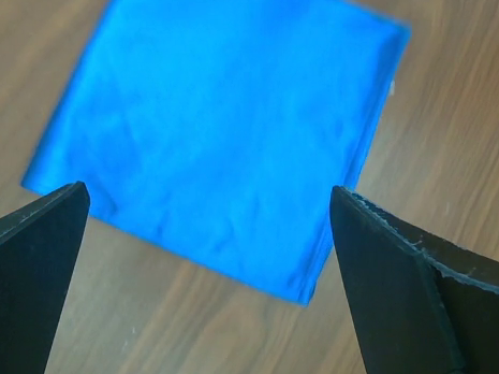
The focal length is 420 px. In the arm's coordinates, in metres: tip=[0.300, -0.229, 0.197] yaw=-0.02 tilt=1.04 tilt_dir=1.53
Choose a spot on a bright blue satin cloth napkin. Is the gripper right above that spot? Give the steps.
Bright blue satin cloth napkin: at (224, 98)
Going straight down, the gripper lands at: (205, 204)
Offset right in the picture ~ 0.014 m
Offset up in the picture ~ 0.084 m
Picture right, in the arm's axes = (cos(yaw), sin(yaw)) = (cos(-0.02), sin(-0.02)) = (1.000, -0.020)
Picture up, in the arm's axes = (-sin(yaw), cos(yaw)) = (0.020, 1.000)
Move = offset right * picture right + offset up * picture up = 0.014 * (1.000, -0.020) + 0.084 * (0.020, 1.000) = (0.016, 0.084) m
New position = tip + move = (0.300, -0.229) + (0.016, 0.084) = (0.316, -0.145) m
Length of the move = sqrt(0.016**2 + 0.084**2) = 0.086 m
Lined up (within 0.02 m)? 0.086 >= 0.02, so no
